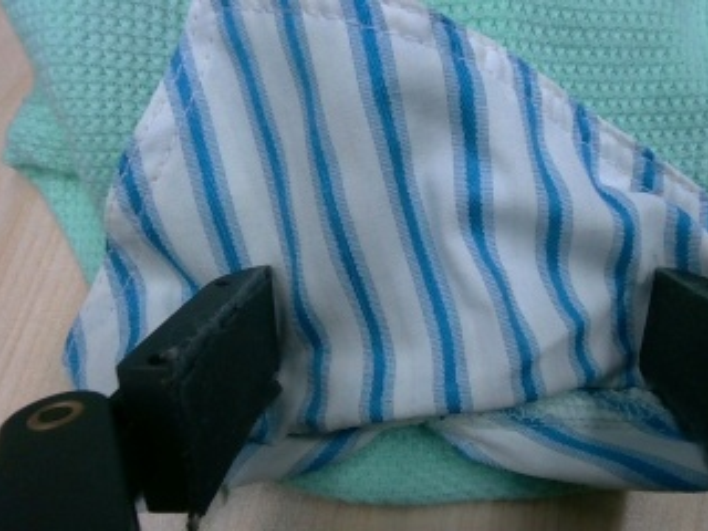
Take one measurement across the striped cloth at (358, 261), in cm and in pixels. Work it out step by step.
Physical size ≈ 11.9 cm
Endpoints: (140, 119), (705, 488)
Size in the image = √((705 − 140)² + (488 − 119)²) = 675 px
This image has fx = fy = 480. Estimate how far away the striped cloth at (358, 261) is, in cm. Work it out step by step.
Distance = focal length × physical size ÷ size in the image = 480 × 11.9 ÷ 675 = 8.5 cm
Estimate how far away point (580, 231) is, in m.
0.083
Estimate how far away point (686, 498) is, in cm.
10.2
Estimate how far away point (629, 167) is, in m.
0.087
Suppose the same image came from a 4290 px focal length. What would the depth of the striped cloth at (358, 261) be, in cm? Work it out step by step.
Distance = focal length × physical size ÷ size in the image = 4290 × 11.9 ÷ 675 = 75.6 cm
